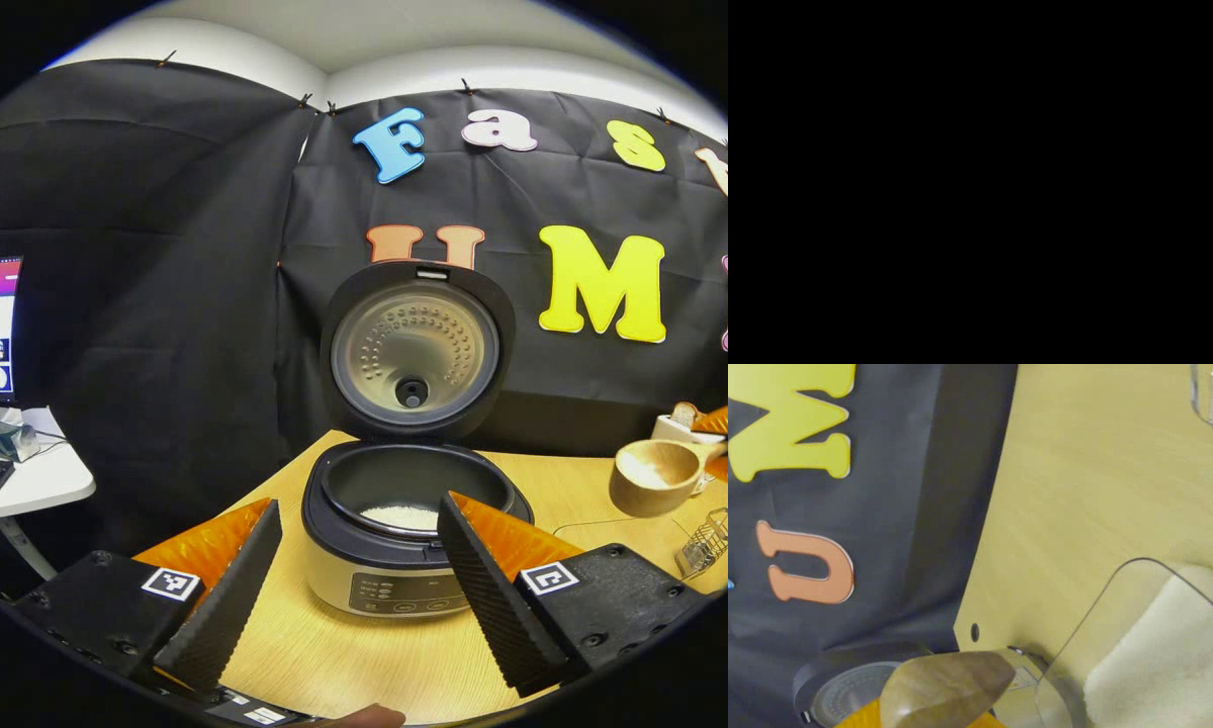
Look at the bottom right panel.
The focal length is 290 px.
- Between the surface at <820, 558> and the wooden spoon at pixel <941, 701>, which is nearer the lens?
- The wooden spoon at pixel <941, 701>.
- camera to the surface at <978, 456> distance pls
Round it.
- 0.66 meters.
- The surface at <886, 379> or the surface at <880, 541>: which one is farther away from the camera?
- The surface at <880, 541>.
